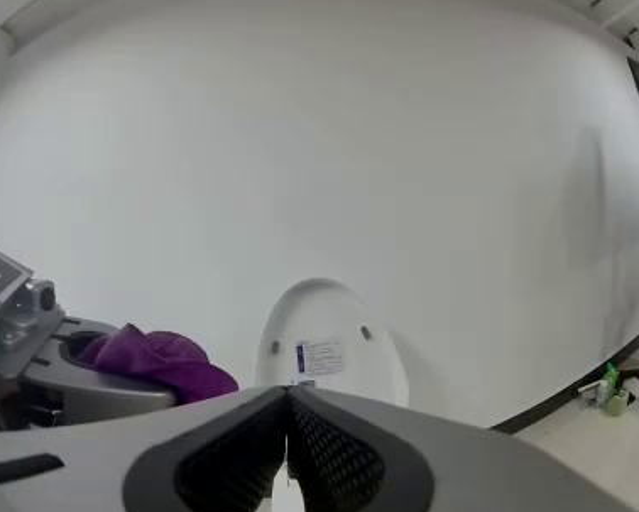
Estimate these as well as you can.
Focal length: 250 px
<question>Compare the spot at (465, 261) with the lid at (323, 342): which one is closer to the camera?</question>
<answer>The lid at (323, 342)</answer>
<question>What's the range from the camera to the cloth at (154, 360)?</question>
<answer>14.5 cm</answer>
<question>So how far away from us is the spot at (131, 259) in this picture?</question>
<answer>76.0 cm</answer>
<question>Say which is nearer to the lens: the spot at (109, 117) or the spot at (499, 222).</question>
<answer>The spot at (109, 117)</answer>
